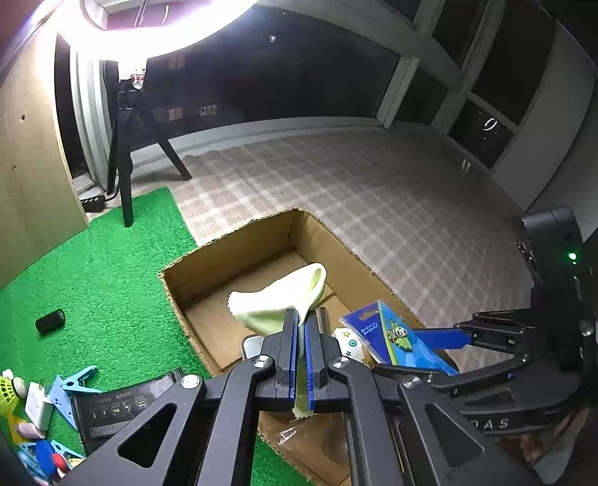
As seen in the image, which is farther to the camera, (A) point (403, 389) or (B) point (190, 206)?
(B) point (190, 206)

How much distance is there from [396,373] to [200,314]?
0.595ft

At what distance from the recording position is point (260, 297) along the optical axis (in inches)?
5.27

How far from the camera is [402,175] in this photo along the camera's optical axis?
504 mm

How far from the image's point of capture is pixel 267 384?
0.231 feet

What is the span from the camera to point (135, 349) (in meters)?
0.170

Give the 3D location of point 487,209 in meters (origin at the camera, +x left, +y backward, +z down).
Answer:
(-0.637, -0.579, -0.155)

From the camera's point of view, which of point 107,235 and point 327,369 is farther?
point 107,235

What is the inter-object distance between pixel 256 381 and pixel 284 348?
0.063ft

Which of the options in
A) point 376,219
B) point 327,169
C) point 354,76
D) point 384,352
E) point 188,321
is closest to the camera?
point 384,352

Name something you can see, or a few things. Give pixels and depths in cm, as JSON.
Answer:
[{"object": "pale yellow-green cloth", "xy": [278, 302], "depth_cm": 12.8}, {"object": "open cardboard box", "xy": [239, 254], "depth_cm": 22.6}]

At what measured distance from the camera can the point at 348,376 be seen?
7.0cm

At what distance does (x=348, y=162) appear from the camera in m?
0.473

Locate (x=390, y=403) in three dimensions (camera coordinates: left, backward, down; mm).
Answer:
(-31, -61, 50)

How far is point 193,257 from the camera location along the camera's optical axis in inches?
7.18

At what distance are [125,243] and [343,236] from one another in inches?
11.86

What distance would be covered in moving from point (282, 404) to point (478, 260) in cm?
50.2

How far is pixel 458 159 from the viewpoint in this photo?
84.2 cm
